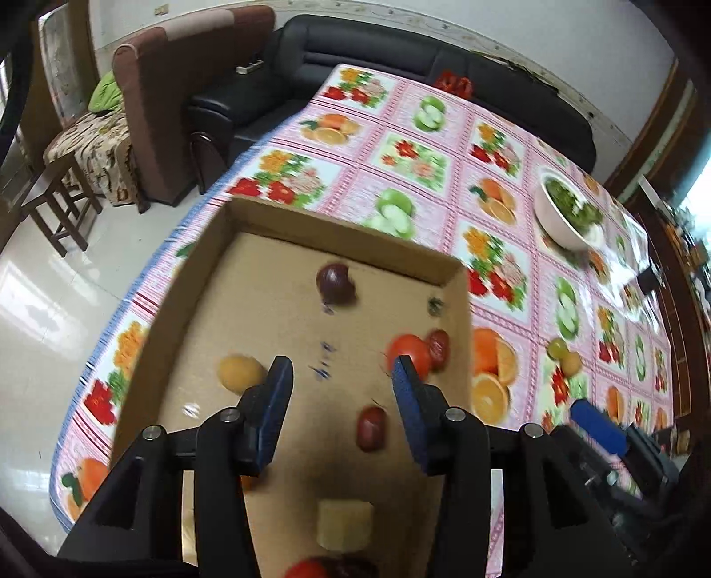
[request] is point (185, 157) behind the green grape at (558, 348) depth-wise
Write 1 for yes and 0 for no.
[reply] 1
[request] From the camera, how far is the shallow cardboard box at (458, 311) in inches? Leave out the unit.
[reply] 7.9
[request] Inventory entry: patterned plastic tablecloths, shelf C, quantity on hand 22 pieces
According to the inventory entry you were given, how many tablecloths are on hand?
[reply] 22 pieces
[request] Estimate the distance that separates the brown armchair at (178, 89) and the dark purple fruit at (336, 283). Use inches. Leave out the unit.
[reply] 48.6
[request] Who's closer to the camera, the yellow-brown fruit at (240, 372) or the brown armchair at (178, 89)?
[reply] yellow-brown fruit
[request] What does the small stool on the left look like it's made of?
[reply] Dark wood
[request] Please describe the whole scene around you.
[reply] I'm looking down at a table with a colorful patterned tablecloth, where an open cardboard box holds several fruit-like items and a white bowl with something green and leafy sits nearby. Behind the table are a black sofa and a brown armchair, and a small stool stands on the shiny, light-colored floor to the left.
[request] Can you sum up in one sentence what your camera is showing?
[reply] My black gripper is held over an open cardboard box with several fruit-like items in it, on a table covered with a fruit-and-flower patterned cloth.
